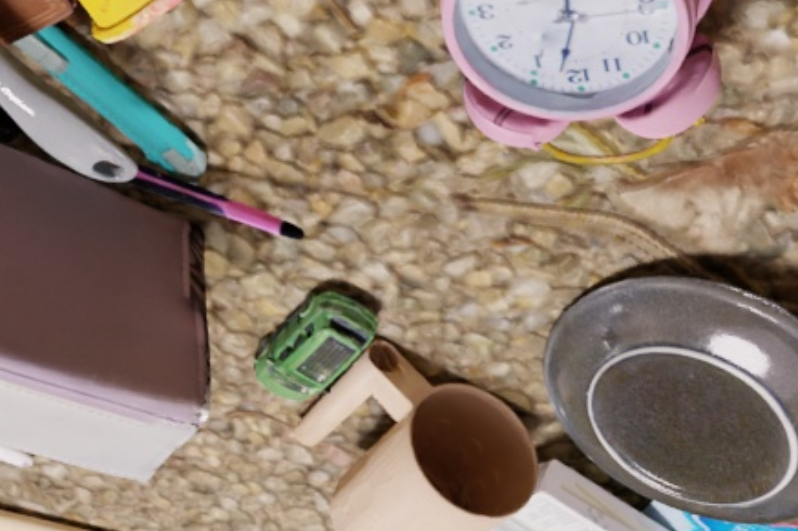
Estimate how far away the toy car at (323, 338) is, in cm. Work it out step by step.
Edge pixels: (268, 391), (359, 300)
True size ≈ 7.2 cm
Size in the image = √((359 - 268)² + (391 - 300)²) = 129 px
Focal length ≈ 1680 px
Depth = focal length × true size / size in the image = 1680 × 7.2 / 129 = 93.8 cm
